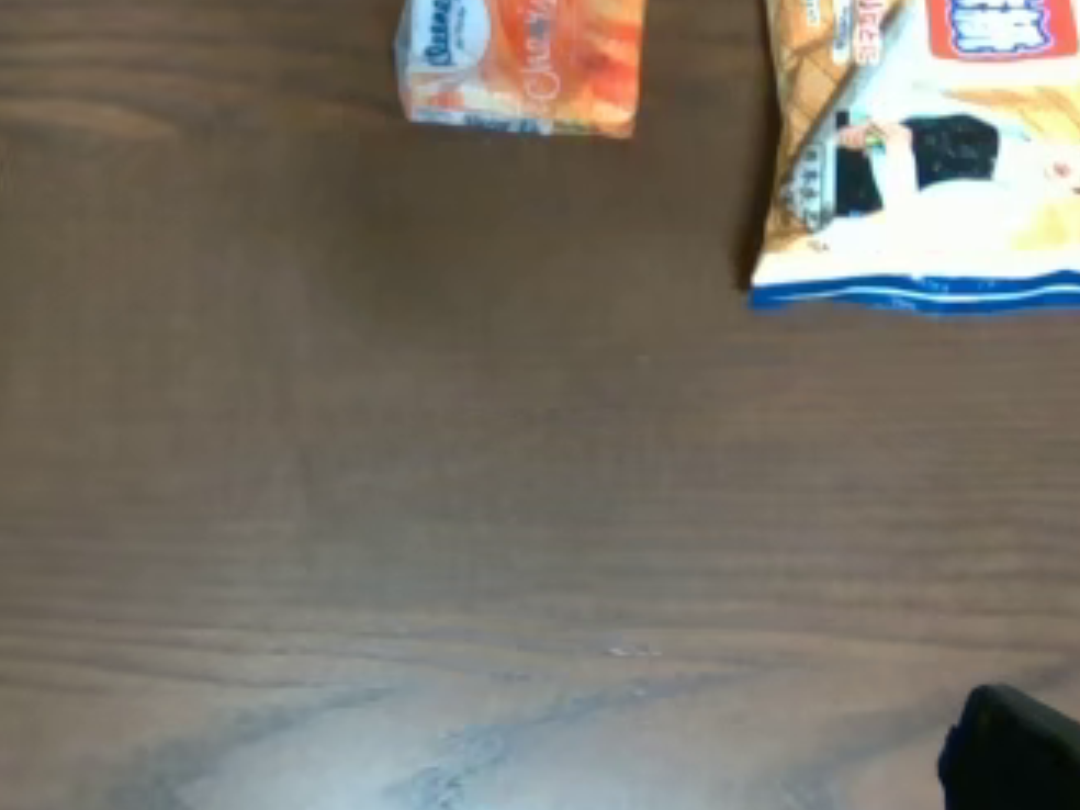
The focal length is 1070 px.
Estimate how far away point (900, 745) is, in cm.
32.2
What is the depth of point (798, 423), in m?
0.334
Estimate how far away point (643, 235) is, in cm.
34.3
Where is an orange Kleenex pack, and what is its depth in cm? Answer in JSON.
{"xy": [525, 11], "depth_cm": 32.5}
